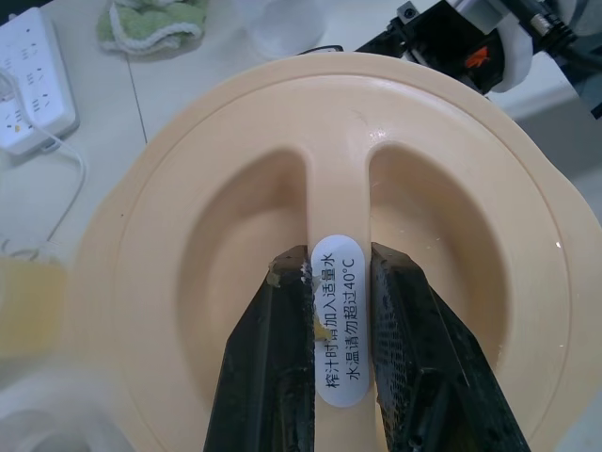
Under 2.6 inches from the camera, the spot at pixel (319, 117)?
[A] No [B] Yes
[A] No
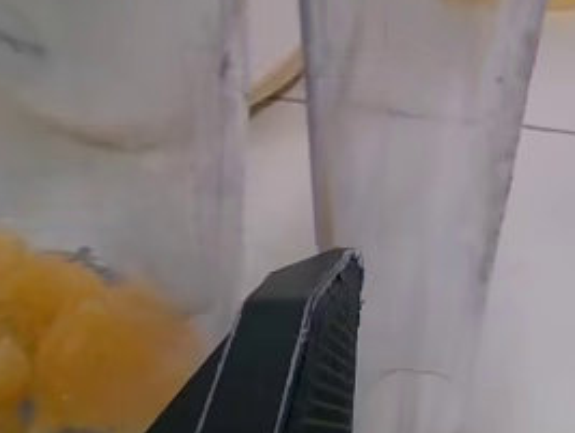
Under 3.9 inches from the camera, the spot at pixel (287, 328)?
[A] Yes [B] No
[A] Yes
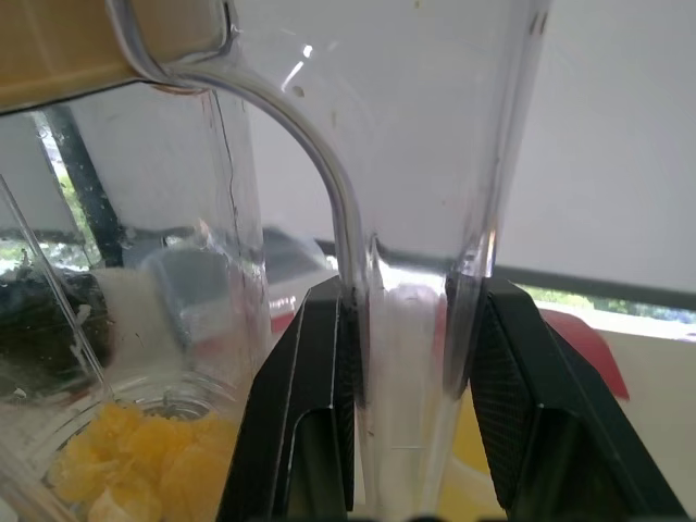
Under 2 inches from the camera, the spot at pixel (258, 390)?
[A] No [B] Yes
[A] No
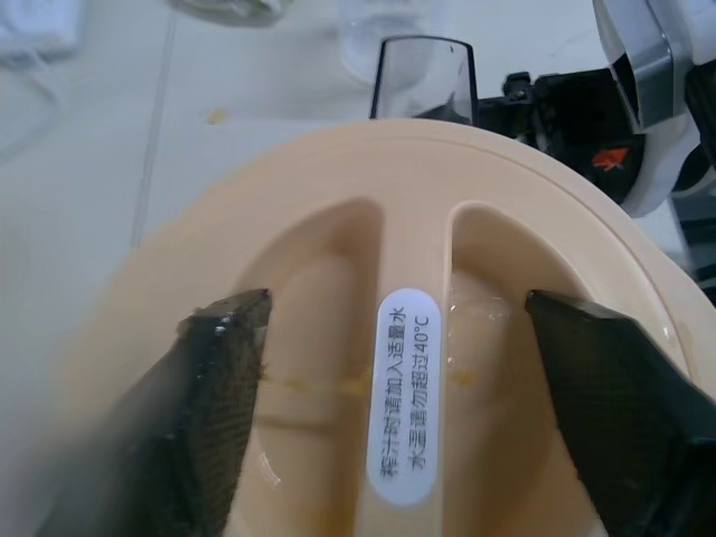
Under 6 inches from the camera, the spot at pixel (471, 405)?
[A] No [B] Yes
[B] Yes
